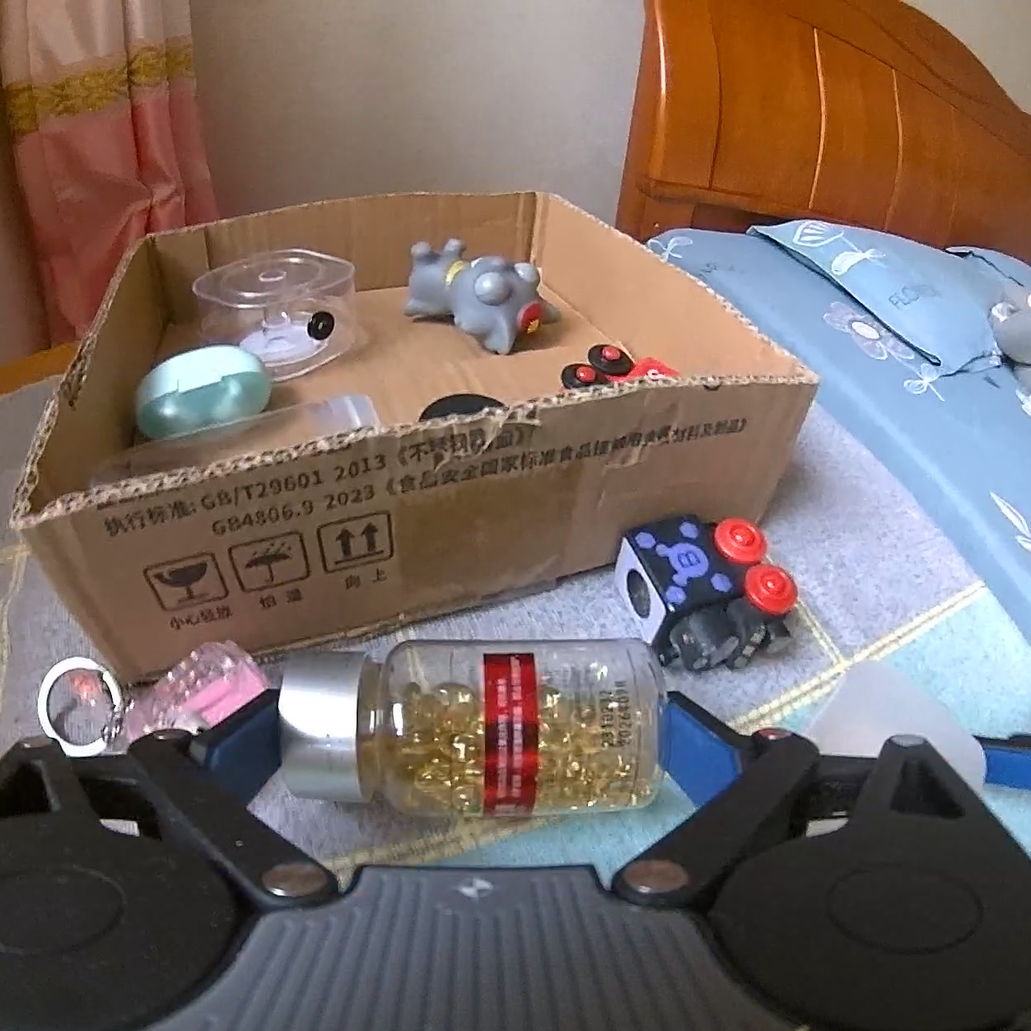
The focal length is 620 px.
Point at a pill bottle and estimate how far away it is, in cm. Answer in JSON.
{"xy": [520, 726], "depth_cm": 12.4}
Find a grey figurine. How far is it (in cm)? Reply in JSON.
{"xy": [492, 302], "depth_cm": 27.4}
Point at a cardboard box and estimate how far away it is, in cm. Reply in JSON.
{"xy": [388, 525], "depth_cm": 16.3}
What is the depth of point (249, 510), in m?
0.141
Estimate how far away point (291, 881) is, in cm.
6.0
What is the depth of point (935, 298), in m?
0.671
